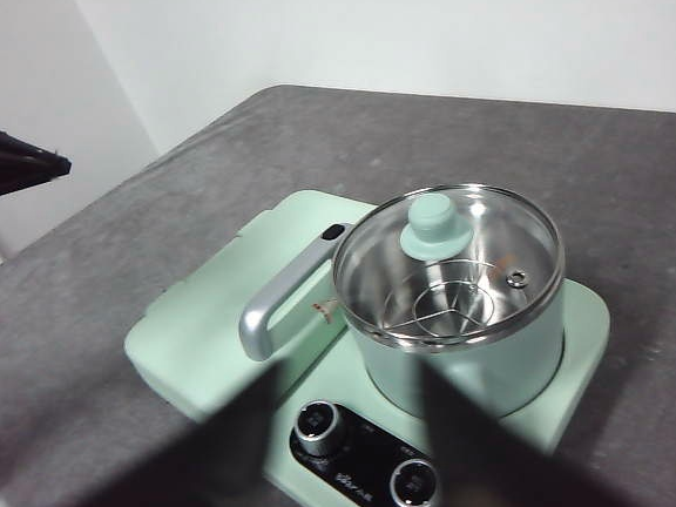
Is the separation between pixel (157, 399) and the camera under 350 mm? True or false? False.
From where this photo was taken, how far away is pixel (425, 140)? Tell me briefly. Estimated at 776 mm.
what's the real distance pixel (459, 441) to pixel (157, 399)
Tell me briefly. Roughly 508 mm in a straight line.
Where along the depth axis is pixel (459, 441), counting from the camera? Answer in a sentence. The camera is 83 mm from pixel (459, 441).
dist pixel (466, 120) to pixel (425, 140)? Answer in a sentence. The distance is about 71 mm.
